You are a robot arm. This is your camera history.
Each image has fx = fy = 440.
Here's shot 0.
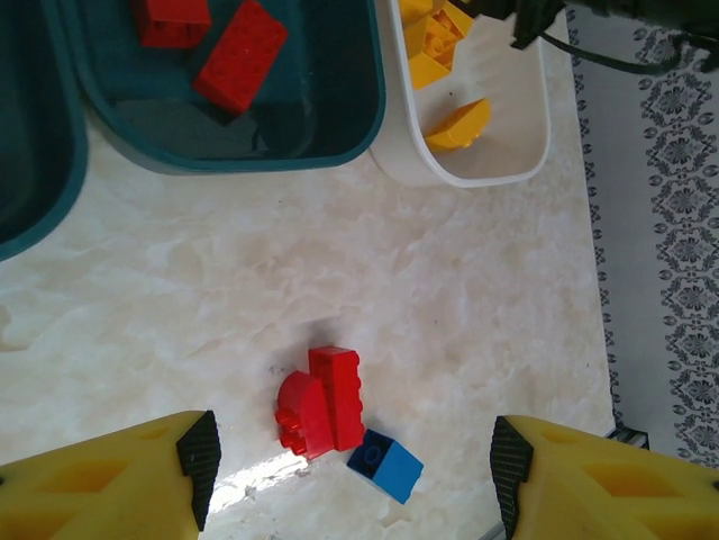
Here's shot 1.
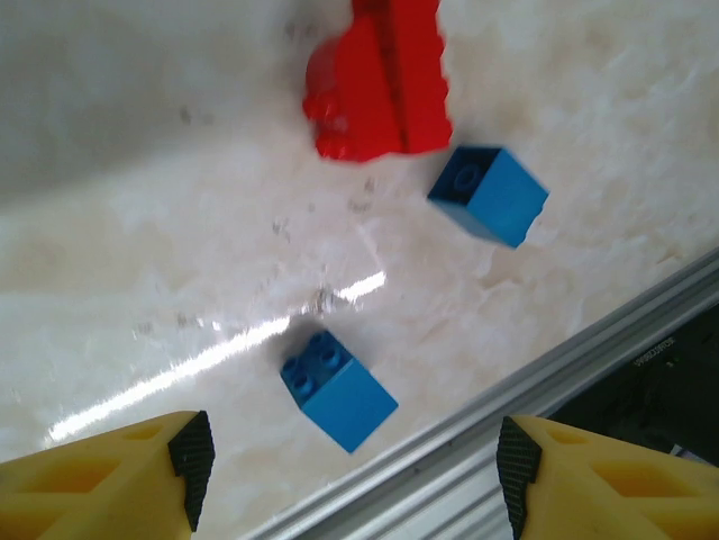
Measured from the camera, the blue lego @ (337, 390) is 18.7 cm away.
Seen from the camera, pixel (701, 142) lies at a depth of 29.6 cm.
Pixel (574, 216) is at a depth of 26.4 cm.
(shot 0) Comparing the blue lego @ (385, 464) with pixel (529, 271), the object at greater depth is pixel (529, 271).
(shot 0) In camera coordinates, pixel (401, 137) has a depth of 29.9 cm.
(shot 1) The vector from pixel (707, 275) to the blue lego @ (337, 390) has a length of 33.0 cm.
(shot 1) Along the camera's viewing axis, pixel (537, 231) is 25.4 cm out.
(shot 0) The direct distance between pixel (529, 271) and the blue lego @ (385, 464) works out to 26.2 cm.
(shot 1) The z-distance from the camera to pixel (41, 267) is 15.7 cm.
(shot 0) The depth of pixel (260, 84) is 26.8 cm.
